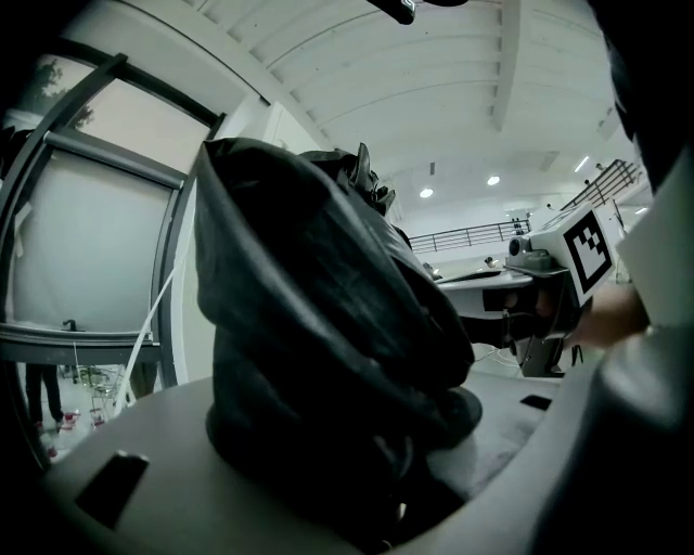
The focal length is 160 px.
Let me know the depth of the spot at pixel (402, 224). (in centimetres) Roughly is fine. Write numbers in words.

Six hundred thirty-five centimetres.

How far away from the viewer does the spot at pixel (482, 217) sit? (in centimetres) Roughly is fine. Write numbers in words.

Five hundred four centimetres.

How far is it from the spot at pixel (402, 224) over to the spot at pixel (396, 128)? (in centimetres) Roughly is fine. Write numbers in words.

Five hundred thirty-eight centimetres.

